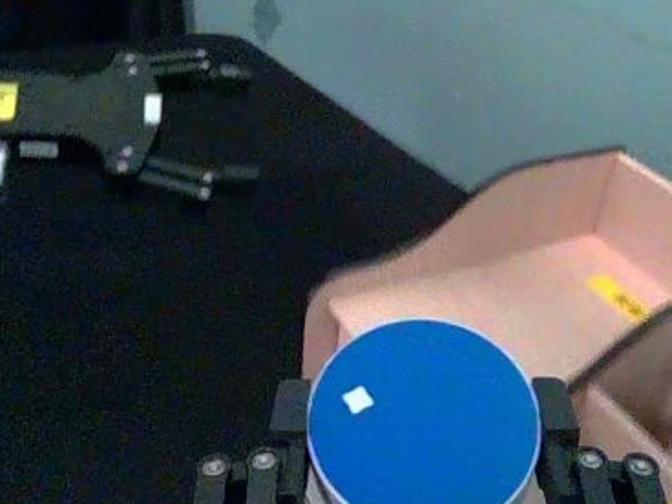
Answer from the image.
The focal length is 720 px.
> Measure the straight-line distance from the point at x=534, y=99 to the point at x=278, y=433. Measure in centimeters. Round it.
43cm
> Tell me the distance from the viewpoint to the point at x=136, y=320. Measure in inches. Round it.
18in
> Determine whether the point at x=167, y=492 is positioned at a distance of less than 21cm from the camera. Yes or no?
No
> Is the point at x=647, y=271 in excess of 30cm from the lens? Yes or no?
Yes
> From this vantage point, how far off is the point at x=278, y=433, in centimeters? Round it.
15cm
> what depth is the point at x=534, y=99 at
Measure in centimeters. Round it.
52cm
